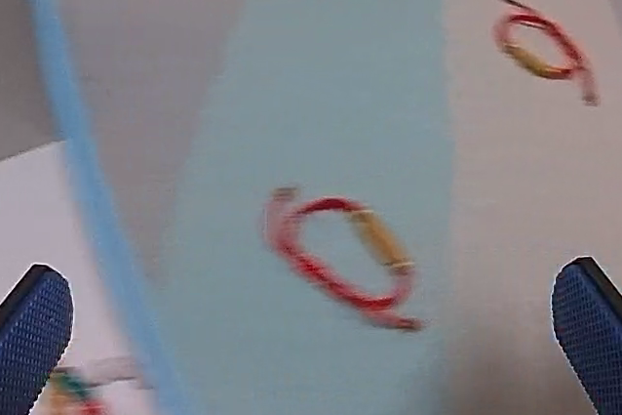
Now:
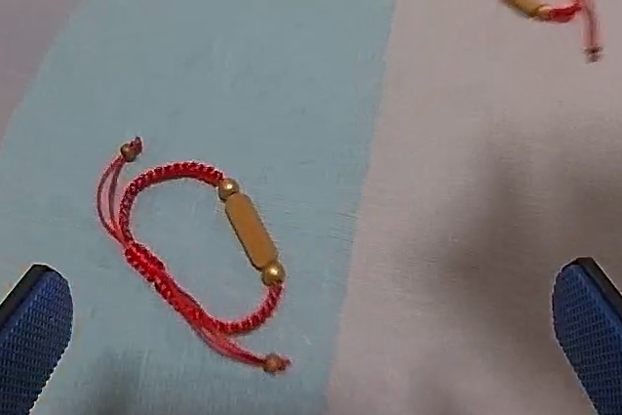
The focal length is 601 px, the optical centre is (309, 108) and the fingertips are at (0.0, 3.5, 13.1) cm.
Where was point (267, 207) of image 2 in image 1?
[395, 222]
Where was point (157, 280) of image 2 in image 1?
[320, 278]
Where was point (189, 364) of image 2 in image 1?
[349, 332]
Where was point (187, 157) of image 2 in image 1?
[331, 195]
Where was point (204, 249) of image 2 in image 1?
[353, 254]
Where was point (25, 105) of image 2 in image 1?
[192, 165]
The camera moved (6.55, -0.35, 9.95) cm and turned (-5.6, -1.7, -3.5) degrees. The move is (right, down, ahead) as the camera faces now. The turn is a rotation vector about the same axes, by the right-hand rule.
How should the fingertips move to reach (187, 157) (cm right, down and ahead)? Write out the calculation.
Match in image 1: (331, 195)
Lens distortion: small
Without the rotation = (331, 195) rotated by (5.6, 1.7, 3.5) degrees = (345, 137)
Parallax in x = 345 - 187 = 158 px
Pixels from centre = 345 - 309 = 36 px
Depth = (focal length * move right - pixels from centre * move ahead) / parallax = (601 * 6.55 - 36 * 9.95) / 158 = (3936.55 - 358.2) / 158 = 3578.35 / 158 = 22.6 cm
Right of the camera = (x - centre x) * depth / focal length = (187 - 309) * 22.6 / 601 = -4.6 cm
Down from the camera = (y - centre y) * depth / focal length = (157 - 108) * 22.6 / 601 = 1.8 cm
From the fingertips = (right, down, depth) - fingertips = (-4.6, 1.8, 22.6) - (0.0, 3.5, 13.1) = (-4.6, -1.7, 9.5) cm
Would closing now pinch that exact spot? no
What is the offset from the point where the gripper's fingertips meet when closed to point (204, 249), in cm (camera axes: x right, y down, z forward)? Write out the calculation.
Match in image 1: (353, 254)
Lens distortion: small
Without the rotation = (353, 254) rotated by (5.6, 1.7, 3.5) degrees = (363, 196)
Parallax in x = 363 - 204 = 159 px
Pixels from centre = 363 - 309 = 54 px
Depth = (focal length * move right - pixels from centre * move ahead) / parallax = (601 * 6.55 - 54 * 9.95) / 159 = (3936.55 - 537.3) / 159 = 3399.25 / 159 = 21.4 cm
Right of the camera: about -3.9 cm
Down from the camera: about 5.2 cm
From the fingertips = (right, down, depth) - fingertips = (-3.9, 5.2, 21.4) - (0.0, 3.5, 13.1) = (-3.9, 1.7, 8.3) cm
Would closing now pinch that exact spot? no
